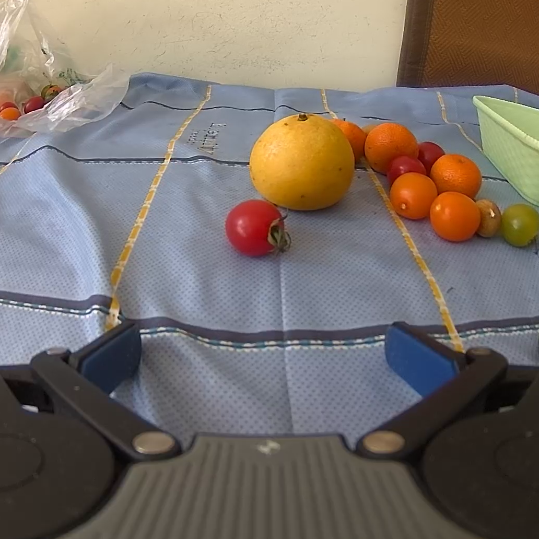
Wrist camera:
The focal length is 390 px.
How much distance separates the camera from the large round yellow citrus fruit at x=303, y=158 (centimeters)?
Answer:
I'd say 20.9 centimeters.
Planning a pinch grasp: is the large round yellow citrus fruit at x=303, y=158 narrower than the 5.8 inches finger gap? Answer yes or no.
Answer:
yes
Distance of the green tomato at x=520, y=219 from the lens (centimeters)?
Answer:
20.5 centimeters.
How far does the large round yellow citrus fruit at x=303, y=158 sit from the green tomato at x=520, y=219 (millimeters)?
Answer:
Roughly 141 millimeters in a straight line.
